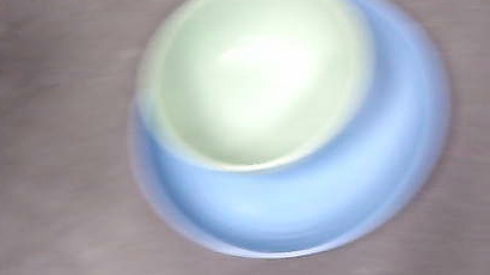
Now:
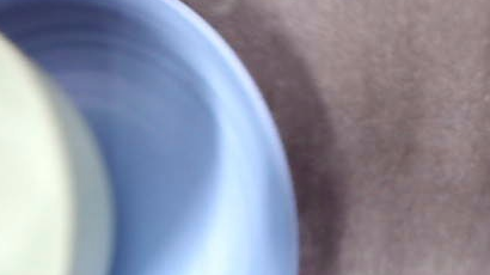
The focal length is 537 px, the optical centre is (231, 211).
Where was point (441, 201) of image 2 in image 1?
[486, 149]
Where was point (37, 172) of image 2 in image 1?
[272, 89]
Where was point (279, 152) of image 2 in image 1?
[423, 102]
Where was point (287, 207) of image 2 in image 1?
[421, 126]
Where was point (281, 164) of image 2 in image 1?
[423, 107]
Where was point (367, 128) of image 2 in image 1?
[458, 111]
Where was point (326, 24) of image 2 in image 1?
[449, 62]
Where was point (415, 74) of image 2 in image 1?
[486, 94]
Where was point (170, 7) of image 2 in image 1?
[386, 28]
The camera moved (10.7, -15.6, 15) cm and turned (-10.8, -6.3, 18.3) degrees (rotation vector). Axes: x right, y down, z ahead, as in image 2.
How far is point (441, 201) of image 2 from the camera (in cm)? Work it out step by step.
Match in image 1: (486, 149)
Lens distortion: small
With the camera's turn undone = (486, 149) rotated by (10.8, 6.3, -18.3) degrees = (525, -61)
Parallax in y = -61 − 201 = -262 px
Pixels from centre = -61 − 211 = -272 px
Depth = (focal length × move down − pixels from centre × move ahead) / parallax = (537 × (-15.6) − (-272) × 15) / (-262) = (-8377.2 − (-4080)) / (-262) = -4297.2 / (-262) = 16.4 cm
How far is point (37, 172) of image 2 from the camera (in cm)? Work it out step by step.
Match in image 1: (272, 89)
Lens distortion: small
With the camera's turn undone = (272, 89) rotated by (10.8, 6.3, -18.3) degrees = (275, -41)
Parallax in x = 275 − 37 = 238 px
Pixels from centre = 275 − 231 = 44 px
Depth = (focal length × move right − pixels from centre × move ahead) / parallax = (537 × 10.7 − 44 × 15) / 238 = (5745.9 − 660) / 238 = 5085.9 / 238 = 21.4 cm
